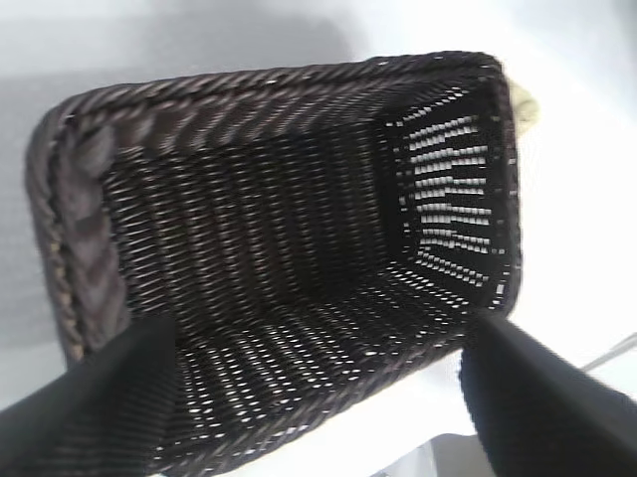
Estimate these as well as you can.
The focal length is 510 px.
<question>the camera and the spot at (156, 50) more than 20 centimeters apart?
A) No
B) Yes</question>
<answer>B)</answer>
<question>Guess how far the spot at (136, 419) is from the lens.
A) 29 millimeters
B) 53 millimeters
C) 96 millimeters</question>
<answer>C)</answer>
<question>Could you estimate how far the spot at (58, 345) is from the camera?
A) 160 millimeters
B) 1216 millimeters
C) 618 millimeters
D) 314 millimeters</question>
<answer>D)</answer>
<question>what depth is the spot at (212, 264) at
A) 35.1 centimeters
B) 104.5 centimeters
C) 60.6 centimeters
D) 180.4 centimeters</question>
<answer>A)</answer>
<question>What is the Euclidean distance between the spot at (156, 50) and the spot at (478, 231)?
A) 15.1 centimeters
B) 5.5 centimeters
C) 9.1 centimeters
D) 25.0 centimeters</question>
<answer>D)</answer>
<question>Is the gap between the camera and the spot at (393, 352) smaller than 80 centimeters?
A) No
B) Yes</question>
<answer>B)</answer>
